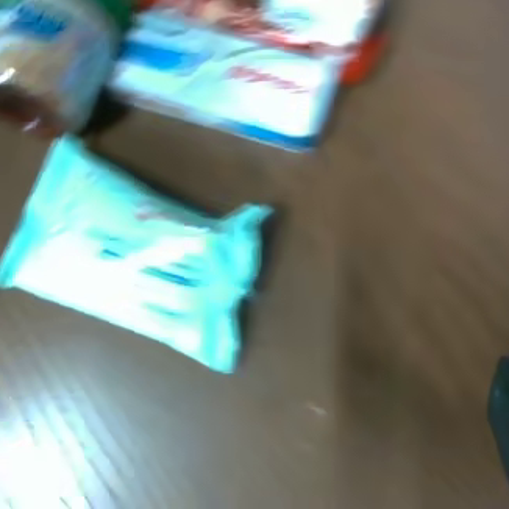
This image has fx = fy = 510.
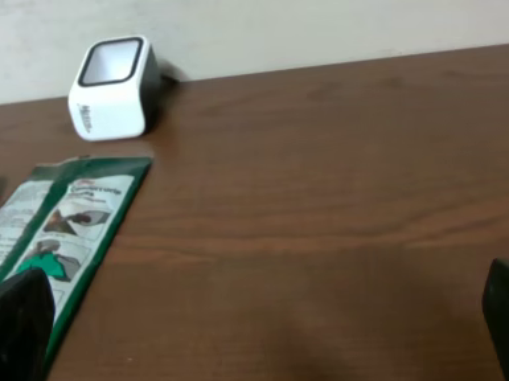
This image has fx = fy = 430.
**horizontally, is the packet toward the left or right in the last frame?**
Left

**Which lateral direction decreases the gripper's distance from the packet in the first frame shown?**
Left

